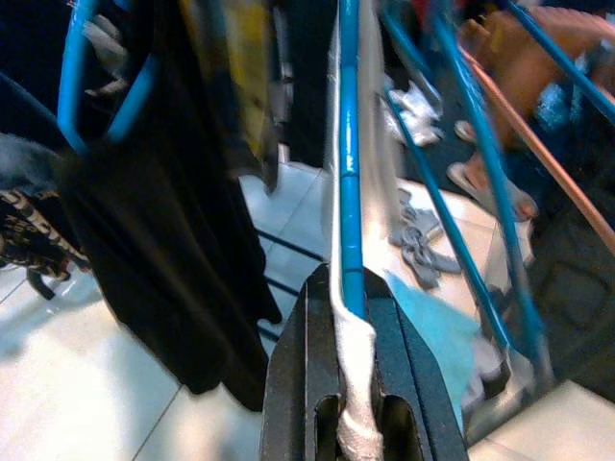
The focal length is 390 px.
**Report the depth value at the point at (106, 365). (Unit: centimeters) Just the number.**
88.4

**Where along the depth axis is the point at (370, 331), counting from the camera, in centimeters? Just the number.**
7.3

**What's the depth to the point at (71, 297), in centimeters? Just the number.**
100.4

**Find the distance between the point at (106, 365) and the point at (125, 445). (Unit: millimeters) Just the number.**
182

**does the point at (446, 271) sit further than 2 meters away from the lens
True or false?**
false

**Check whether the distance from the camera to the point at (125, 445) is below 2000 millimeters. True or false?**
true

